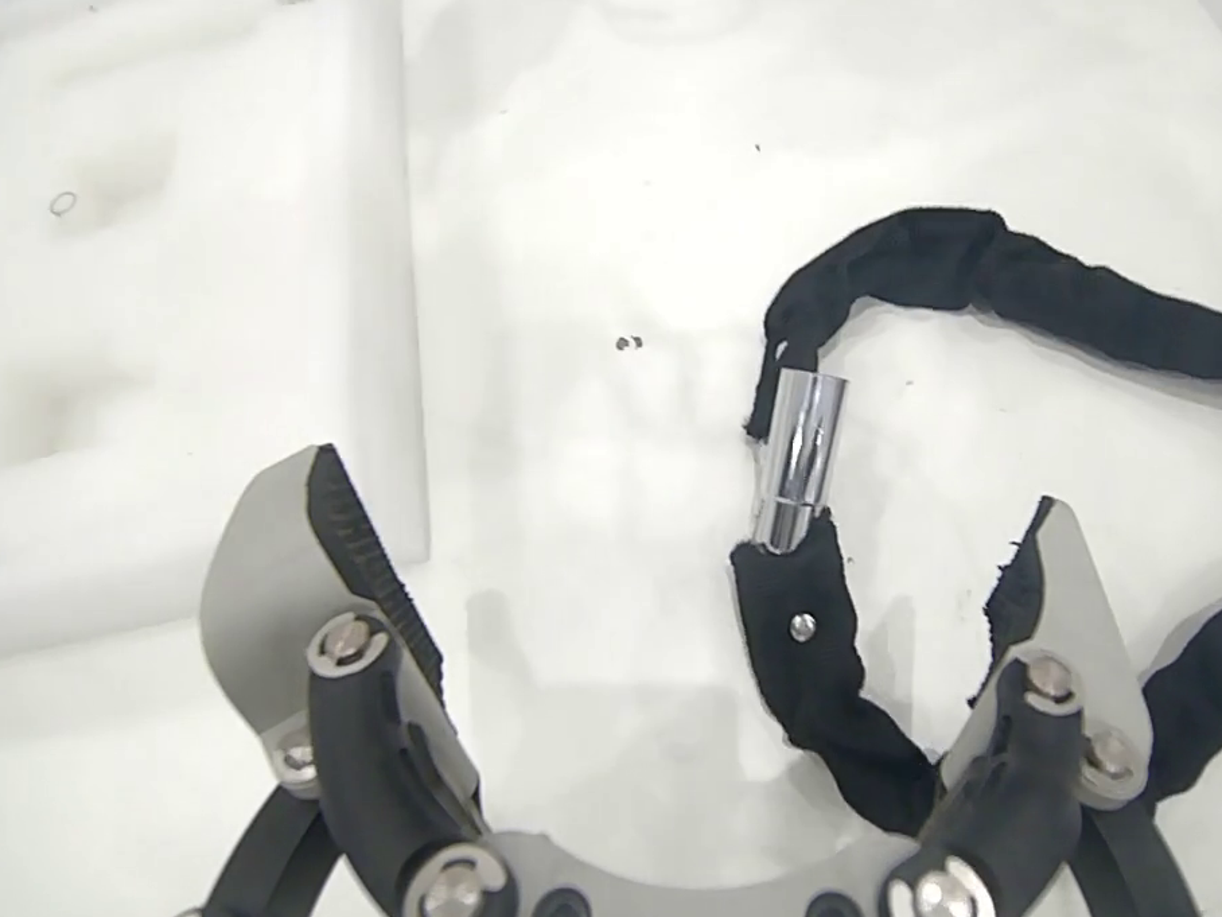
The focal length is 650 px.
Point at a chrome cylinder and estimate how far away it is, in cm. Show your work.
Position in the image: (796, 463)
Opposite edges: (777, 554), (810, 370)
Span in the image = √((810 − 777)² + (554 − 370)²) = 187 px
True span ≈ 4.9 cm
Depth = focal length × true span / span in the image = 650 × 4.9 / 187 = 17.0 cm
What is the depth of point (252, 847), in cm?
7.7
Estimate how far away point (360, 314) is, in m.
0.199
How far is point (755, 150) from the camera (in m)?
0.260
